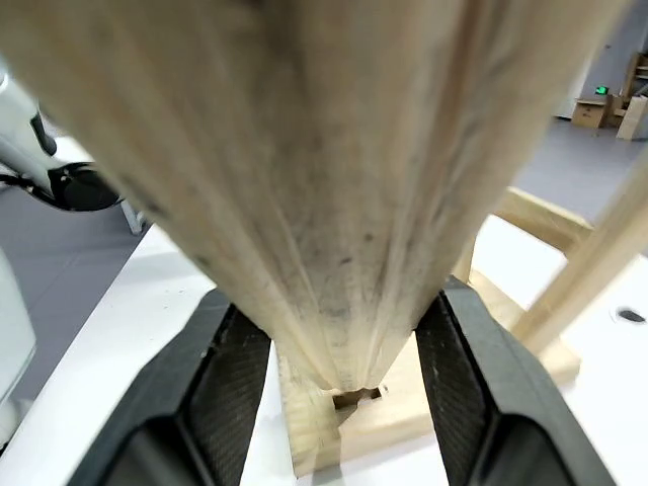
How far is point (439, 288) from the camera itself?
0.069 m

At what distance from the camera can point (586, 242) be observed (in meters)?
0.153

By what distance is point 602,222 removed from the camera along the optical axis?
145mm

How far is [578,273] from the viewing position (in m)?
0.157

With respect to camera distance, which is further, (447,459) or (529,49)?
(447,459)

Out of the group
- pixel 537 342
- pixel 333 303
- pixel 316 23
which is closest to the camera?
pixel 316 23

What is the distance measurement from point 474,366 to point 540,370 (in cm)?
1.1

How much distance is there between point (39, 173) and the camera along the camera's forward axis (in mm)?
328

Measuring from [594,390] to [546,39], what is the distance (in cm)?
33.0

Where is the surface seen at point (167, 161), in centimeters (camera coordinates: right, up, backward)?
(-1.9, 1.1, -3.6)

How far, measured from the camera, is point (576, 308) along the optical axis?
0.170 metres

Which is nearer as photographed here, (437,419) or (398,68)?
(398,68)

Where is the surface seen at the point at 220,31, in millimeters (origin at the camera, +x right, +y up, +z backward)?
(-10, 21, -28)

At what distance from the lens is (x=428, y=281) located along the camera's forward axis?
0.063 meters

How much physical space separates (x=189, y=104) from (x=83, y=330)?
397 mm

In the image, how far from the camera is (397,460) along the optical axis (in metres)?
0.217

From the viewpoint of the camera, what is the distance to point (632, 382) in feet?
0.861

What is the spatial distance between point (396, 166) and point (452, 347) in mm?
42

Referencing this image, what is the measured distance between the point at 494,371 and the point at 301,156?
50 millimetres

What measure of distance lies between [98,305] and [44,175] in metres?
0.152

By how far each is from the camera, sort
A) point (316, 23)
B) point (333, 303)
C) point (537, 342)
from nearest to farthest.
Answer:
point (316, 23)
point (333, 303)
point (537, 342)

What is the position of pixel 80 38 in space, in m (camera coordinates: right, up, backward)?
(-0.023, 0.020, -0.028)

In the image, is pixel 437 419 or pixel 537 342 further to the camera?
pixel 537 342
